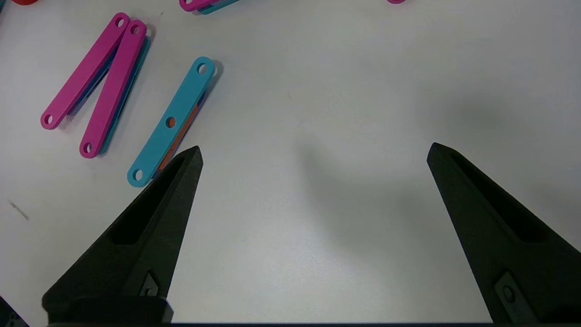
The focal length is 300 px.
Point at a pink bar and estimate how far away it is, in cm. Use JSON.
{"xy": [134, 35], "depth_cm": 25.7}
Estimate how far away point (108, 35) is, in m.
0.264
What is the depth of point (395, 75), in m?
0.208
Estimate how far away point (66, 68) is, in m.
0.289
